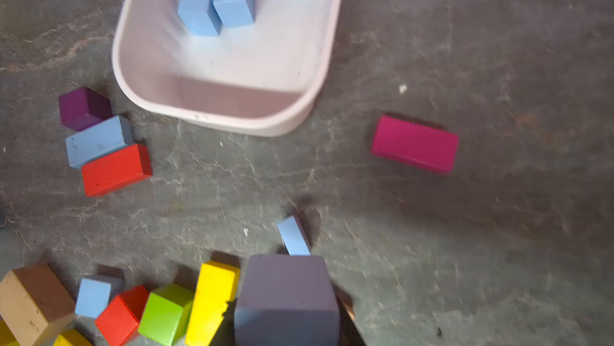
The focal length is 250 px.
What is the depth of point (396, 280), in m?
0.199
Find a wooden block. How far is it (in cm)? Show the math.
Position in the image: (32, 300)
Opposite edges: (12, 270), (55, 336)
Size in pixels = √((55 - 12)² + (336 - 270)²) = 79 px
Actual size ≈ 6.5 cm
Distance = focal length × actual size / size in pixels = 250 × 6.5 / 79 = 20.6 cm
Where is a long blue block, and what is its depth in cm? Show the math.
Position in the image: (108, 137)
Opposite edges: (67, 155), (130, 126)
Size in pixels = √((130 - 67)² + (155 - 126)²) = 69 px
Actual size ≈ 6.5 cm
Distance = focal length × actual size / size in pixels = 250 × 6.5 / 69 = 23.6 cm
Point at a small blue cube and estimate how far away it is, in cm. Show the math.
Position in the image: (196, 9)
Opposite edges: (177, 8), (214, 8)
Size in pixels = 214 - 177 = 37 px
Actual size ≈ 3.3 cm
Distance = focal length × actual size / size in pixels = 250 × 3.3 / 37 = 22.3 cm
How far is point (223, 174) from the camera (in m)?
0.231
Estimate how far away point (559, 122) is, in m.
0.198
